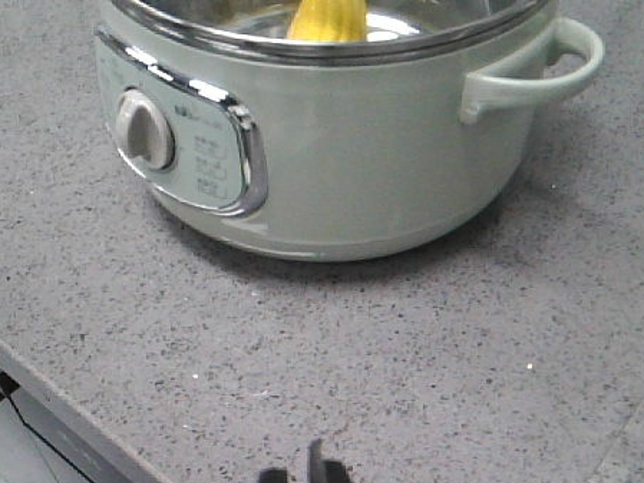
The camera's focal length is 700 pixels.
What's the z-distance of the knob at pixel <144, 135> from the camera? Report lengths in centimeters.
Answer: 34.4
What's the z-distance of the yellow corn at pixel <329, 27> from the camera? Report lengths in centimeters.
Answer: 39.6
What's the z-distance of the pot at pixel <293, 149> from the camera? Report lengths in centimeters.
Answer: 32.1
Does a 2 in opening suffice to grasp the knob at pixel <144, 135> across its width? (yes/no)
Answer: yes
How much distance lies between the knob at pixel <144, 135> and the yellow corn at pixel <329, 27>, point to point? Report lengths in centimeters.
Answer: 12.9
